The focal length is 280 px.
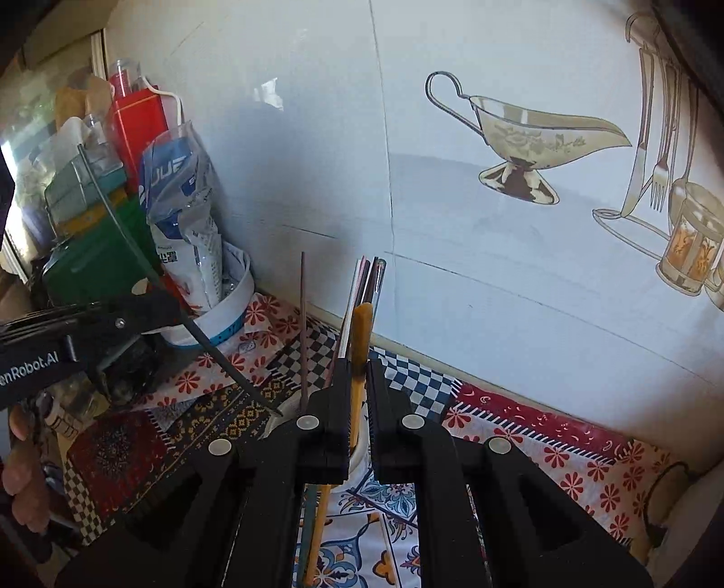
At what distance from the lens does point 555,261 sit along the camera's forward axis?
0.160m

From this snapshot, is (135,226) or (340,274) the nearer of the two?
(340,274)

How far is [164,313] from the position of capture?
126 millimetres

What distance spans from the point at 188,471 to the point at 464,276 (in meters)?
0.225

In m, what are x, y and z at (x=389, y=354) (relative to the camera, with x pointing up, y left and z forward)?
(-0.066, -0.043, 0.326)

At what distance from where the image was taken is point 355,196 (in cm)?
23.7

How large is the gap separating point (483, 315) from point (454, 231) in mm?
83

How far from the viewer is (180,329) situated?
0.320 meters

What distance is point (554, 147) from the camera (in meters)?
0.115

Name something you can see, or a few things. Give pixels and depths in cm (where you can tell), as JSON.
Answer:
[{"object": "white cup", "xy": [277, 423]}, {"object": "orange wooden chopstick", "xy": [361, 330], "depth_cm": 10.6}, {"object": "patchwork cloth", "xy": [543, 443], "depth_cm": 24.3}]

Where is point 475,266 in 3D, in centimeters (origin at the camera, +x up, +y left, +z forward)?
(2.6, -9.7, 20.8)

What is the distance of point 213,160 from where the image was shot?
1.065 ft

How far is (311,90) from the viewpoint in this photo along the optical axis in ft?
0.605

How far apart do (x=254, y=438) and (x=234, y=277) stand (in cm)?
23.4

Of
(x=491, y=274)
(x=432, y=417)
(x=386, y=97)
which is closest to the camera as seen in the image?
(x=386, y=97)

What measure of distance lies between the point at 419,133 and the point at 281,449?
0.641 ft

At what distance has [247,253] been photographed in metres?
0.396

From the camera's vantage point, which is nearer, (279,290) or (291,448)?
(291,448)
